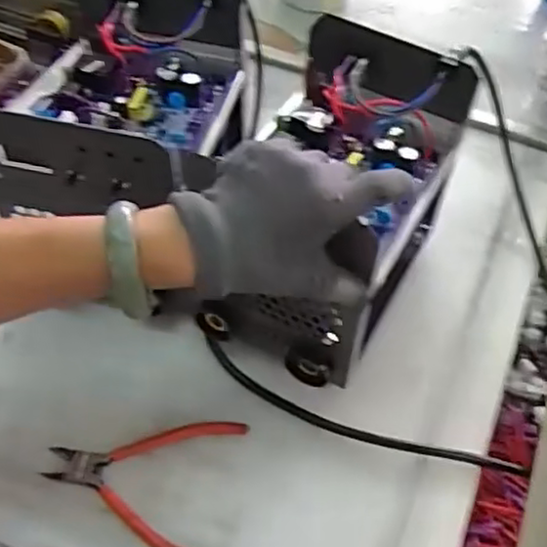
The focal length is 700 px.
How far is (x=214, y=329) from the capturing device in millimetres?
596

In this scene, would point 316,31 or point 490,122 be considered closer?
point 316,31

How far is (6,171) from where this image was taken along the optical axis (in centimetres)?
54.9

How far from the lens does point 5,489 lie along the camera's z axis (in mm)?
527

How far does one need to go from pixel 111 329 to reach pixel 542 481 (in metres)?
0.384

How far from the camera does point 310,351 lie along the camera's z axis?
0.564 meters

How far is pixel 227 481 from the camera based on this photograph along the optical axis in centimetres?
53.4

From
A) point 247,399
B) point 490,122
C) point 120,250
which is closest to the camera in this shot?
point 120,250

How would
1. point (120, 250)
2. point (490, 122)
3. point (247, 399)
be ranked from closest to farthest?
point (120, 250) → point (247, 399) → point (490, 122)

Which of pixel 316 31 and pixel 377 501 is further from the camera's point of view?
pixel 316 31

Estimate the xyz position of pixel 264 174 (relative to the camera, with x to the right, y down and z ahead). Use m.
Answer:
(-0.006, -0.061, 0.433)

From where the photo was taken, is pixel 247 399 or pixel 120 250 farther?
pixel 247 399

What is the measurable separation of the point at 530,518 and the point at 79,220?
1.309 ft

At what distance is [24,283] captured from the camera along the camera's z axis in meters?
0.421

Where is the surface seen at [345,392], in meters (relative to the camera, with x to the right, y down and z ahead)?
(0.062, 0.103, 0.602)

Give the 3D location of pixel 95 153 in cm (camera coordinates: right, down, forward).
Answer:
(-12.7, -8.5, 50.8)

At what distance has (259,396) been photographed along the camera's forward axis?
0.583m

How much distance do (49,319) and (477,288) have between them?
0.398 m

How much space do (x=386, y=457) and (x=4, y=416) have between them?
0.304 metres

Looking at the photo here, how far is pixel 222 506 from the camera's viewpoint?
1.715 feet

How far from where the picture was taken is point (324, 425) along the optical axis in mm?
565

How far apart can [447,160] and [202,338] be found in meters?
0.257

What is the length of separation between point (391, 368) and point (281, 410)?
0.383ft
